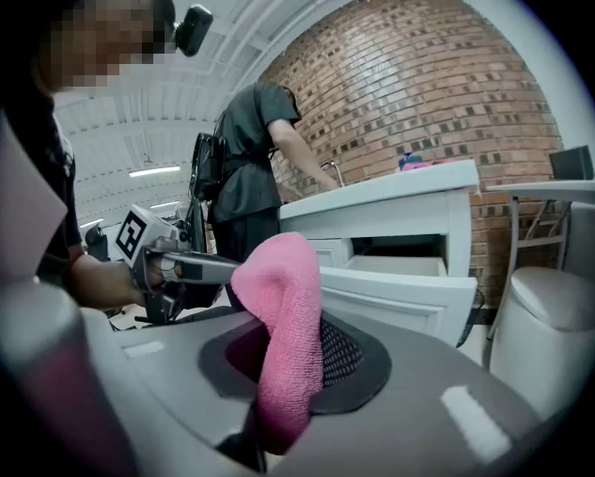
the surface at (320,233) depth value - 19.6 in.
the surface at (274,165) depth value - 50.0 in.
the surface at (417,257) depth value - 12.5 in.
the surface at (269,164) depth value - 21.5 in.
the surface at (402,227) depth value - 11.9 in.
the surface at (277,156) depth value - 47.5 in.
